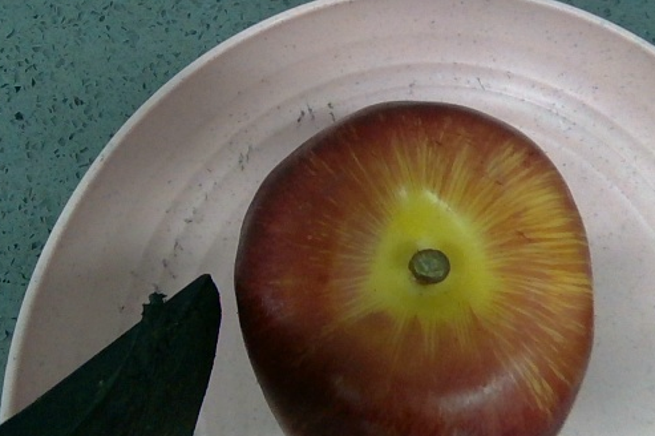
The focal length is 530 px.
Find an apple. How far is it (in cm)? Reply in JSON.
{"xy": [415, 286], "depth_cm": 9.0}
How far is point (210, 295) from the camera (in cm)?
9.4
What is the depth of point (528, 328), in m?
0.089
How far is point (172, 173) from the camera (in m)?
0.149
